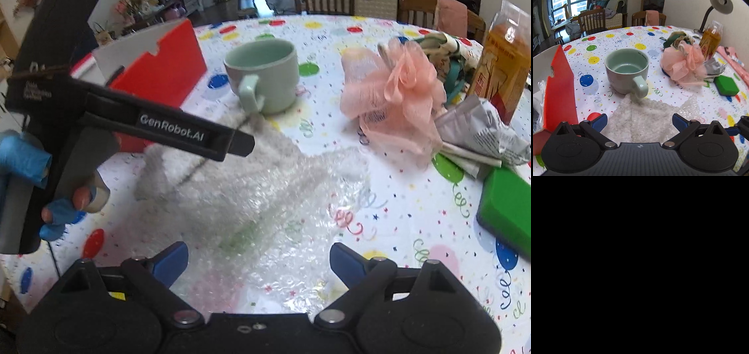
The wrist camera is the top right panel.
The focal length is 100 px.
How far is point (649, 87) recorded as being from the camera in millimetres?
242

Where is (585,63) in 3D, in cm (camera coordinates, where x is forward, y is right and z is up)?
(28.2, -17.3, 8.6)

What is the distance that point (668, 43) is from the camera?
0.31 m

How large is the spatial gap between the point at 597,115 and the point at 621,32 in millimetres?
422

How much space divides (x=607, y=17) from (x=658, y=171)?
1.87 metres

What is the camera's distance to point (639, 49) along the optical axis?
343 millimetres

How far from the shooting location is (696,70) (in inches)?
8.56

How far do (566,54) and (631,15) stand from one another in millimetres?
1878

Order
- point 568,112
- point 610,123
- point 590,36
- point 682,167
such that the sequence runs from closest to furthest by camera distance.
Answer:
1. point 682,167
2. point 568,112
3. point 610,123
4. point 590,36

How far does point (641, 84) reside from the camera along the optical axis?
6.35 inches

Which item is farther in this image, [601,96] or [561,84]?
[601,96]

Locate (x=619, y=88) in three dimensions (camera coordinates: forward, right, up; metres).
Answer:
(0.196, -0.039, 0.003)

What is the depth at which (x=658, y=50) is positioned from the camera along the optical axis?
1.153 feet

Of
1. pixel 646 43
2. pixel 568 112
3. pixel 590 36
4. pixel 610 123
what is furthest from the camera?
pixel 590 36

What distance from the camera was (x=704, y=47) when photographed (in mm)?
260

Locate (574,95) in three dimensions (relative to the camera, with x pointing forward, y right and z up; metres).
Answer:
(0.210, -0.158, -0.012)

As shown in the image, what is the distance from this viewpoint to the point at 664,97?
226mm

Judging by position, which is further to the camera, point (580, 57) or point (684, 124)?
point (580, 57)

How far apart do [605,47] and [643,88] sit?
10.82 inches

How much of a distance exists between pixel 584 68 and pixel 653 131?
0.843 feet

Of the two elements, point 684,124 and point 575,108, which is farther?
point 575,108

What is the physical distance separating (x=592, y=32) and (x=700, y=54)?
1.52m

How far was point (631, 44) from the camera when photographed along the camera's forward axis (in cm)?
36.3
